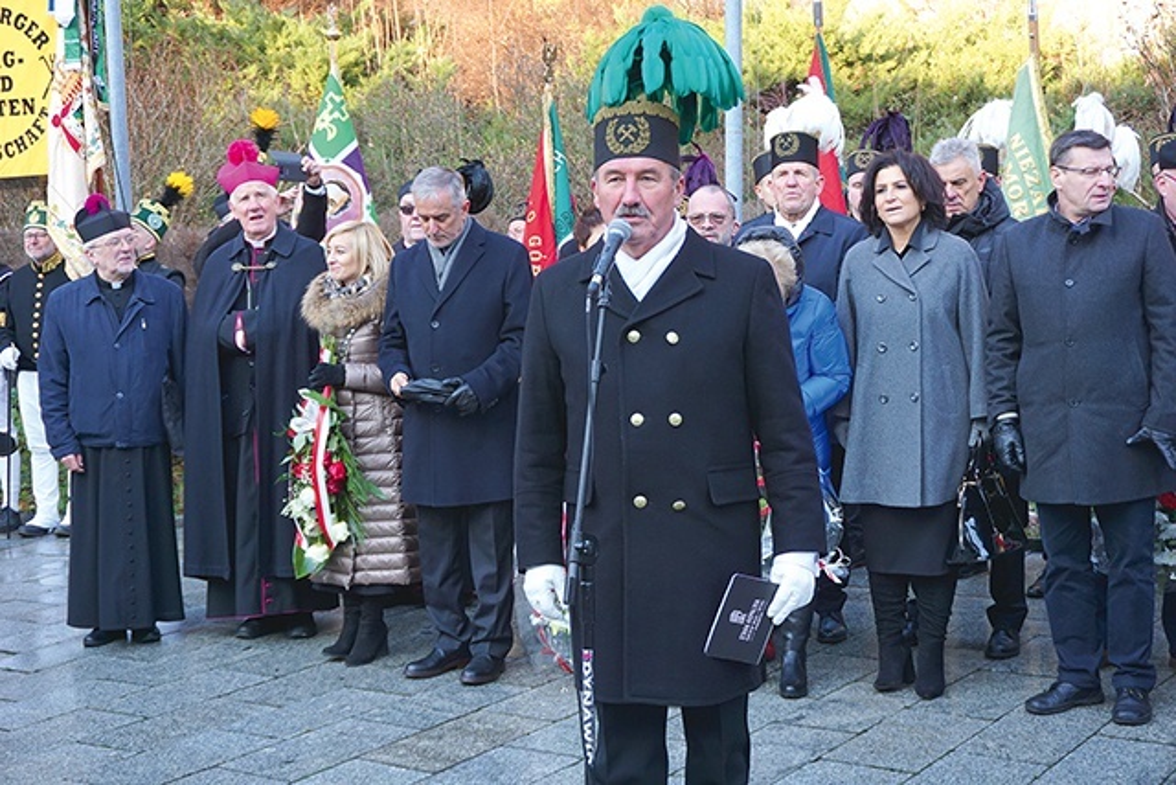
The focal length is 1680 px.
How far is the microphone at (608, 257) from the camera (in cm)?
360.8
